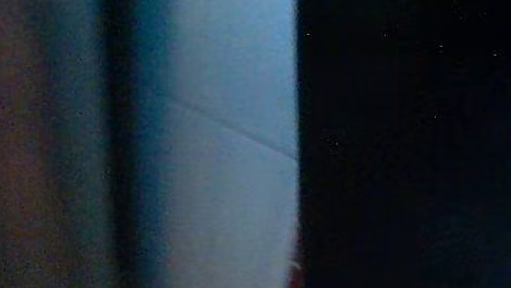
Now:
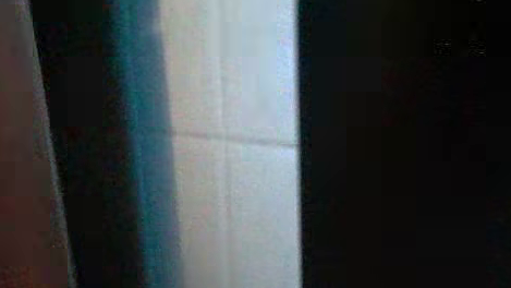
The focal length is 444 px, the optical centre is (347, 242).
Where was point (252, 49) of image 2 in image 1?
out of view
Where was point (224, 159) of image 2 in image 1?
out of view
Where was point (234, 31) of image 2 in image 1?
out of view
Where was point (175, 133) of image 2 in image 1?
out of view
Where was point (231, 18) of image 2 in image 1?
out of view
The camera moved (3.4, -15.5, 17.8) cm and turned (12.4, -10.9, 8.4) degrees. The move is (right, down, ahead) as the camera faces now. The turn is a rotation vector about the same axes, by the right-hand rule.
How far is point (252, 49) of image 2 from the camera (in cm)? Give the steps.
In image 1: out of view, so can't triangulate
Estimated depth ~ 28.8 cm
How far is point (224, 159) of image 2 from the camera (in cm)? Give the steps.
In image 1: out of view, so can't triangulate
Estimated depth ~ 33.0 cm
